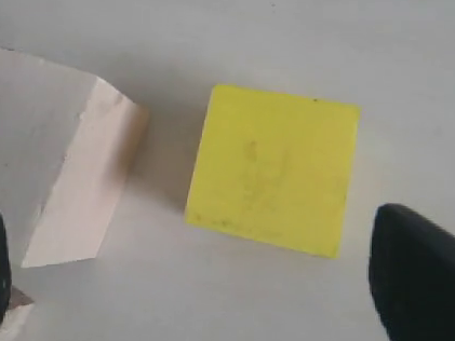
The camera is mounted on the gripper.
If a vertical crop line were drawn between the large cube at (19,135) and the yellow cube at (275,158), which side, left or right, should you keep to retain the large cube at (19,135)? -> left
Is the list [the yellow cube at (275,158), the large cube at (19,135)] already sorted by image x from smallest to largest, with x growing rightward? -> no
